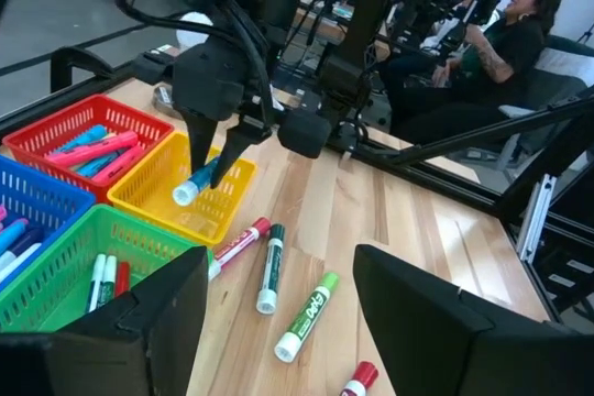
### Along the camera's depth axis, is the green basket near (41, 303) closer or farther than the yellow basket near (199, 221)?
closer

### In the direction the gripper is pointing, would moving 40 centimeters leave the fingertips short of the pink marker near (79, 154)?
no

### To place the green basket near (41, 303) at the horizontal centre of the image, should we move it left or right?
right

